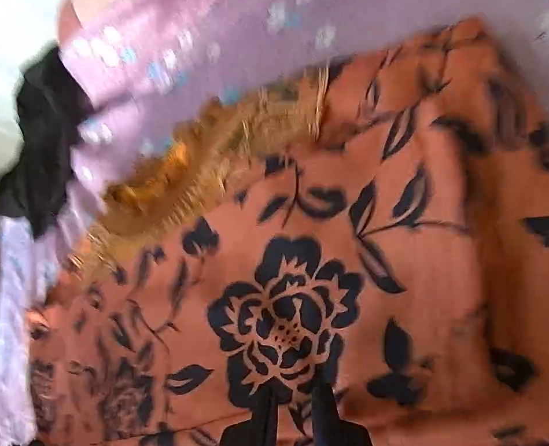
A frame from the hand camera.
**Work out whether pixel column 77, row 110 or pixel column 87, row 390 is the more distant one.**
pixel column 77, row 110

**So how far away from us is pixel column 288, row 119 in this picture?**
roughly 19.6 cm

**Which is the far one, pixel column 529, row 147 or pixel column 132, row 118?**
pixel column 132, row 118

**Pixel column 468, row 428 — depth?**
roughly 8.9 cm

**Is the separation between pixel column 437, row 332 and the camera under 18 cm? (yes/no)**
yes

